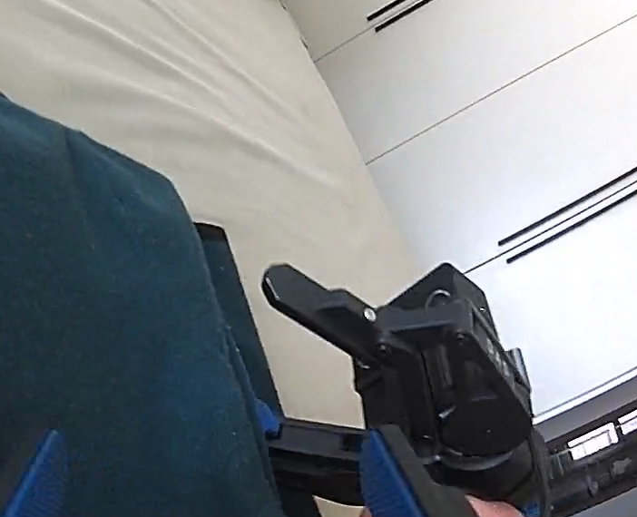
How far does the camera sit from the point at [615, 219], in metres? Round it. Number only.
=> 1.59
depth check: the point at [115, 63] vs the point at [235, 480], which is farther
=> point at [115, 63]
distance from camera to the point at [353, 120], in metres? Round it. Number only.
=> 1.96
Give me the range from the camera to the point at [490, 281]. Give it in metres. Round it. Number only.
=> 1.73
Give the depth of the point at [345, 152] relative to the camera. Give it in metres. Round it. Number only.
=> 1.00
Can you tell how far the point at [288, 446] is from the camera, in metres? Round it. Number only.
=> 0.26
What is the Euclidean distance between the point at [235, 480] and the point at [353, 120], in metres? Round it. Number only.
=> 1.84
